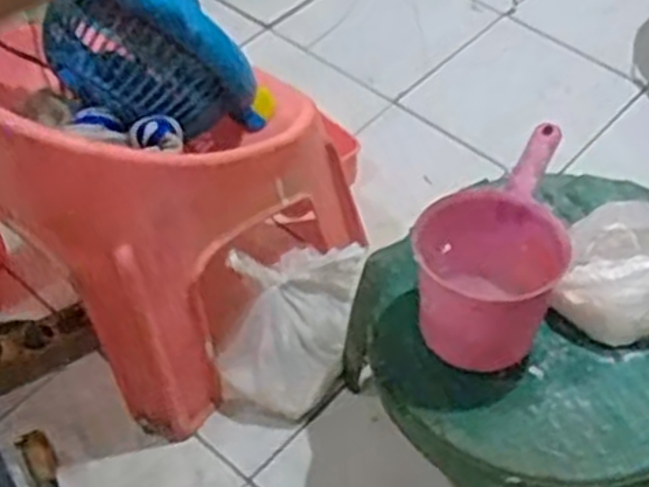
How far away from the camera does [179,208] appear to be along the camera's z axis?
0.952m

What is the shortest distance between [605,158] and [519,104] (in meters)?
0.161

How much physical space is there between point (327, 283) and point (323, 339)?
6.9 centimetres

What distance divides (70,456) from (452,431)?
1.735ft

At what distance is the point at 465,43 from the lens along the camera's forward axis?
1468 millimetres

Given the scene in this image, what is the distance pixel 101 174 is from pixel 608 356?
51.0 cm

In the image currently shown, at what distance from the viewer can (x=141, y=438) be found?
3.647ft

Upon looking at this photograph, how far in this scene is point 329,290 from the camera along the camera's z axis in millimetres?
1096

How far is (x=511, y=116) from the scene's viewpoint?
1385 mm

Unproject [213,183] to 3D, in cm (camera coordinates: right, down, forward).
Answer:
(-11.2, -6.2, 95.6)

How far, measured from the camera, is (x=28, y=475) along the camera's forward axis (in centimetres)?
108.9

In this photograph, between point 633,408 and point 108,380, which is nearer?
point 633,408

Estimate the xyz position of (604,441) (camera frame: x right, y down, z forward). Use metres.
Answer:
(0.254, 0.179, 0.773)

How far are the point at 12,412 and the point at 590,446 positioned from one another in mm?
716

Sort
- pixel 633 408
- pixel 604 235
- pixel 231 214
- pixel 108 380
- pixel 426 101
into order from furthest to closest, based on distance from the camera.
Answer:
pixel 426 101
pixel 108 380
pixel 231 214
pixel 604 235
pixel 633 408

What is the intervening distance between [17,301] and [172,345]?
0.335 metres

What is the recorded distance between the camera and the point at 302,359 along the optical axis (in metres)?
1.086

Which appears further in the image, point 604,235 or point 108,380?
point 108,380

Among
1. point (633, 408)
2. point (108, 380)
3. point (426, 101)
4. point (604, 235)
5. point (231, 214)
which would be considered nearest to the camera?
point (633, 408)

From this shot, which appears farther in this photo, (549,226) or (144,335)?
(144,335)

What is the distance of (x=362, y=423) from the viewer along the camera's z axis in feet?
3.526

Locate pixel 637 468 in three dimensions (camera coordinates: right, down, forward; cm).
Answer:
(27.8, 20.0, 75.4)

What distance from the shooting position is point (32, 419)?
44.75 inches
